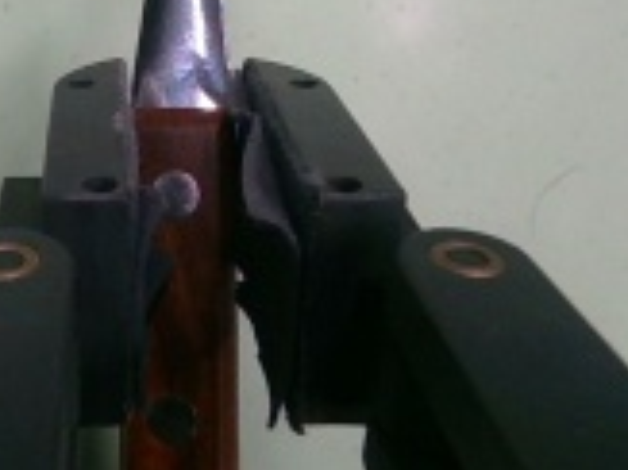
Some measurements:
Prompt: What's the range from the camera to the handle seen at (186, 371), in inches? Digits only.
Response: 3.7

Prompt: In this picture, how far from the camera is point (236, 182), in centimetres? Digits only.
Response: 10.1

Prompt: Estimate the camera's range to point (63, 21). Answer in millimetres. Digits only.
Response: 120

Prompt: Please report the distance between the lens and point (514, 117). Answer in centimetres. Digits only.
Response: 16.3

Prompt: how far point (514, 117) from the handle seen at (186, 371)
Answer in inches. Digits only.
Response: 3.6

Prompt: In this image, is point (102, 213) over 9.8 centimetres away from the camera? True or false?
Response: False.

